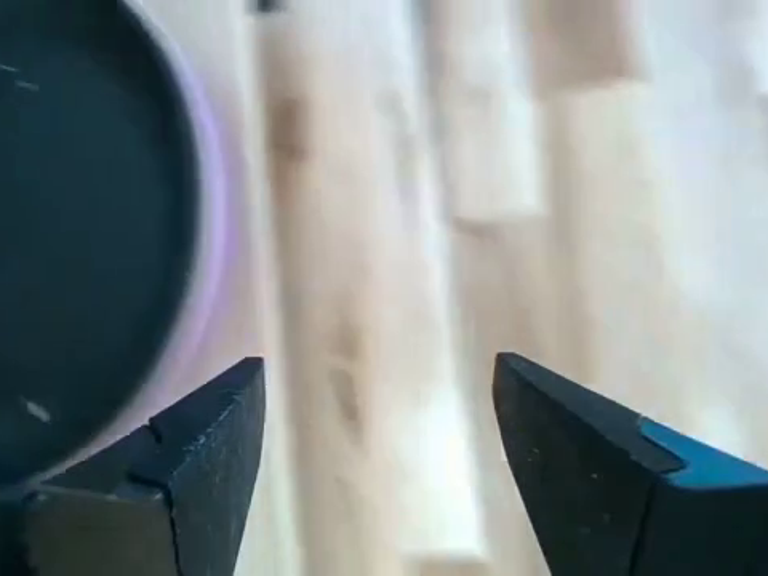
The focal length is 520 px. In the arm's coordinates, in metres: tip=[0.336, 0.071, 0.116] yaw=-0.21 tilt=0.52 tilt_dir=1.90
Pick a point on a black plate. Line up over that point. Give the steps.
Black plate: at (0, 240)
Where the gripper would land: (437, 355)
Gap right in the picture ≈ -0.168 m
Gap up in the picture ≈ 0.047 m
Picture right, in the arm's axes = (cos(yaw), sin(yaw)) = (cos(-0.21), sin(-0.21)) = (0.978, -0.208)
Picture up, in the arm's axes = (-sin(yaw), cos(yaw)) = (0.208, 0.978)
Move = gap right × picture right + gap up × picture up = -0.168 × (0.978, -0.208) + 0.047 × (0.208, 0.978) = (-0.155, 0.081) m
Goal = tip + move = (0.336, 0.071) + (-0.155, 0.081) = (0.181, 0.152) m
Length of the move = √((-0.155)² + 0.081²) = 0.175 m
Lined up before moving (within 0.02 m)? 0.175 ≥ 0.02, so no
